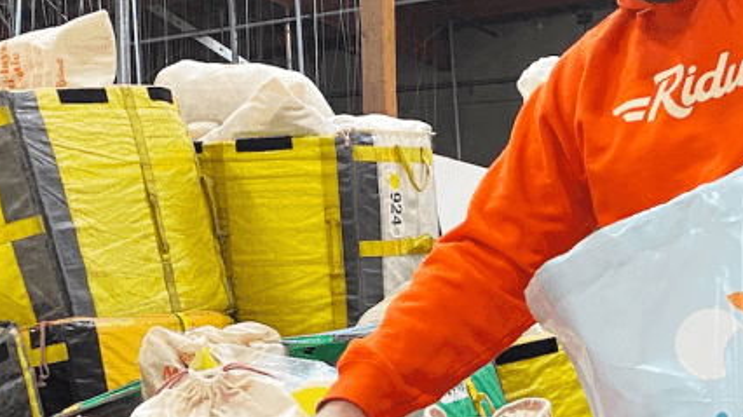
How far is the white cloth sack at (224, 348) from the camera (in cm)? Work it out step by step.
Opposite edges: (141, 376), (278, 332)
True span ~ 30.5 cm
Apparent span = sqrt((278 - 141)**2 + (376 - 332)**2) = 144 px
Focal length ~ 1380 px
Distance = focal length * true span / apparent span = 1380 * 30.5 / 144 = 292.3 cm
